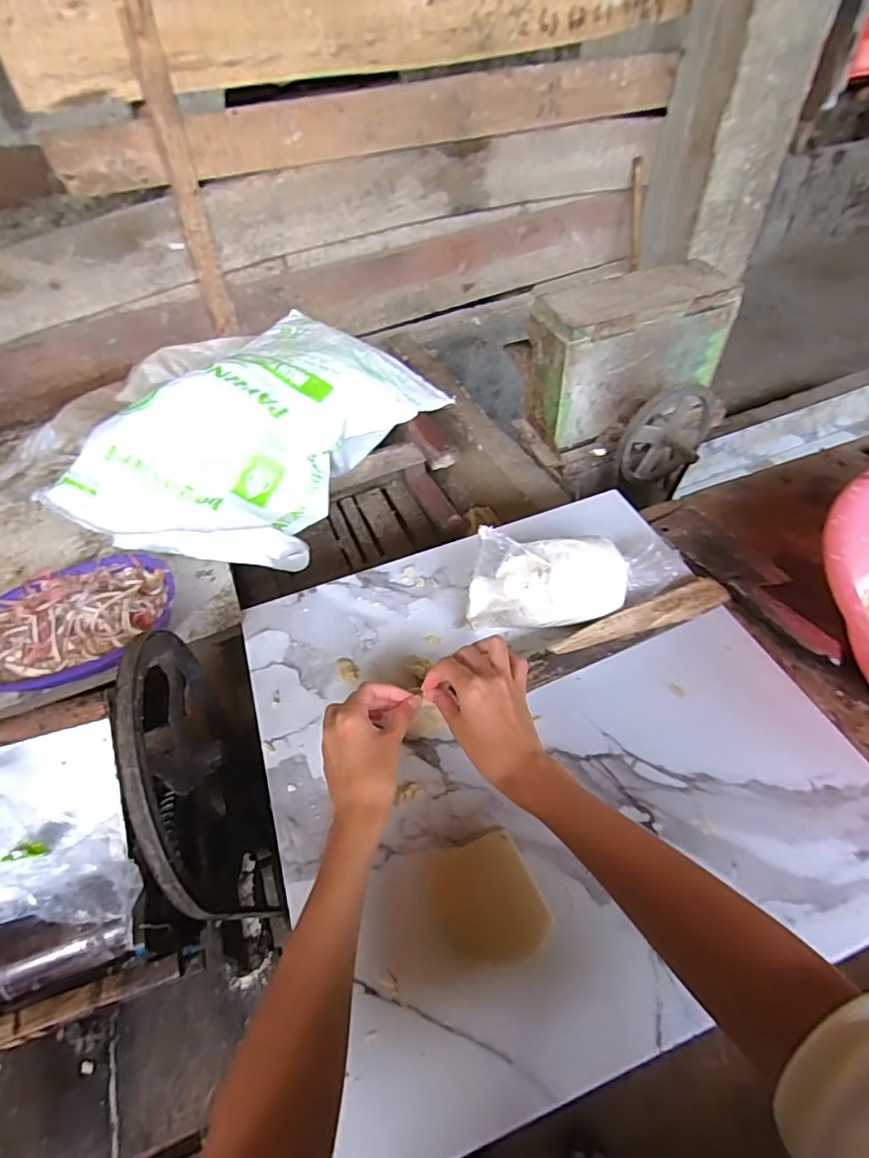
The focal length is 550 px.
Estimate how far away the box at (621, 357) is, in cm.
101.4
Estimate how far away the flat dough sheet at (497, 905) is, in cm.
43.2
